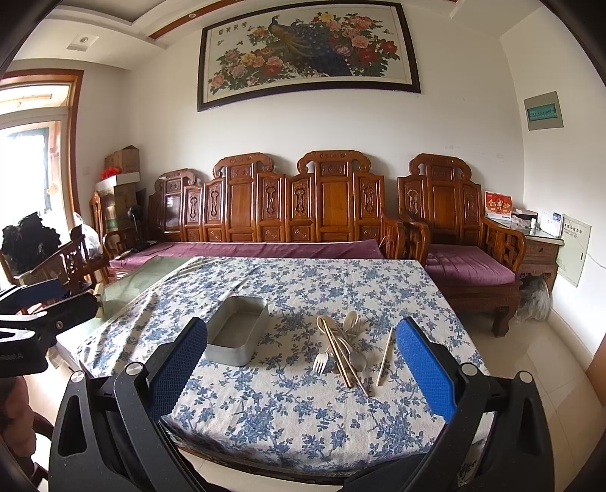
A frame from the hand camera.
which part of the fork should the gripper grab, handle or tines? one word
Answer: Handle
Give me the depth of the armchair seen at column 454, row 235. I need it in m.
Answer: Estimated at 1.43 m.
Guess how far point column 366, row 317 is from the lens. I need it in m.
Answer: Somewhere near 0.60 m.
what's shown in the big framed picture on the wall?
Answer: a peacock among flowers
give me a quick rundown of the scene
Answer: A living room with carved wooden seating along the back wall and a large framed picture above it. In front is a table covered with a cloth, holding a grey rectangular container and some loose utensils. Gripper fingers with blue pads reach in from the bottom of the view.
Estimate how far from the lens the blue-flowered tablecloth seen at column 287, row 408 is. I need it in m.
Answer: Somewhere near 0.35 m.
